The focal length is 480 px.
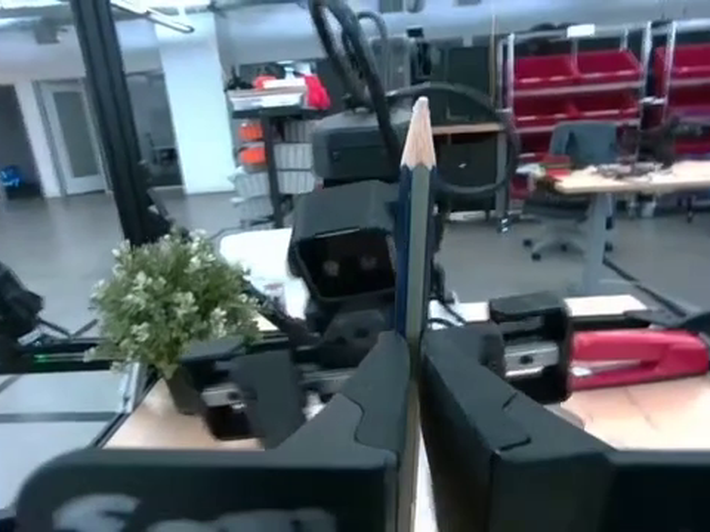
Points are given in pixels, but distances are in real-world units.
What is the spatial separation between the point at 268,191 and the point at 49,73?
371.9 cm

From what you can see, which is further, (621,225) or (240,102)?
(621,225)

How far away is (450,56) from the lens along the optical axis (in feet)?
14.56

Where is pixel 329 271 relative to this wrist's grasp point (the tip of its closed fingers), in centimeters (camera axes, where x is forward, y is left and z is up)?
(12.0, 2.4, 1.7)

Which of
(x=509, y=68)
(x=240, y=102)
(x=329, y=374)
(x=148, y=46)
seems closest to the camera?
(x=329, y=374)

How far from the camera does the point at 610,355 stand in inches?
21.93

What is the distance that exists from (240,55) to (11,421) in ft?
13.69

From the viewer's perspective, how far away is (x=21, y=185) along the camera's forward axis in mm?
5093

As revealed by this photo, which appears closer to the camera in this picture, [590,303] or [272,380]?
[272,380]

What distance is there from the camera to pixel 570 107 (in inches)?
158.85

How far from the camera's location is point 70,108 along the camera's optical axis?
4950 millimetres

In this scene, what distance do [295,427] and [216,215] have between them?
15.475 feet

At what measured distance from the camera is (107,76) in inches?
22.49

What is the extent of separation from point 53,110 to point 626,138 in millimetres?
5267

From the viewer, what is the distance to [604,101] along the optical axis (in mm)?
3976

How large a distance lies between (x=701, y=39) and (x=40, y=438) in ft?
17.79

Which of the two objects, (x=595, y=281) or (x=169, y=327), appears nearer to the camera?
(x=169, y=327)

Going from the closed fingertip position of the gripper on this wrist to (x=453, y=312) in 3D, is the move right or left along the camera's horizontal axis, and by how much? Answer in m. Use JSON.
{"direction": "right", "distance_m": 0.134}

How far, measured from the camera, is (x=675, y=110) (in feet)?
12.90

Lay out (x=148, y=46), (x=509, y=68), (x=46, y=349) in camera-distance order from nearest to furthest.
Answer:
(x=46, y=349) < (x=509, y=68) < (x=148, y=46)

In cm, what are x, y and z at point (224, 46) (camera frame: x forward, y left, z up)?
(501.0, 137.0, 229.8)

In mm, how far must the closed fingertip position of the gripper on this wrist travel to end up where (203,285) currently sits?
443

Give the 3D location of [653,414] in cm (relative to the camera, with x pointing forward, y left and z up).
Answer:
(51.0, -32.4, -16.2)

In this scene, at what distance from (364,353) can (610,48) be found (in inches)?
191.98

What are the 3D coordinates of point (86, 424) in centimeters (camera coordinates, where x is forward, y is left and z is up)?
(198.7, 111.9, -66.3)

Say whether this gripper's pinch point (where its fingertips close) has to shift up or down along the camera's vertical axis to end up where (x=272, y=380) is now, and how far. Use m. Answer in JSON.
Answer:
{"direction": "down", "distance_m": 0.030}

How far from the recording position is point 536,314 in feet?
0.66
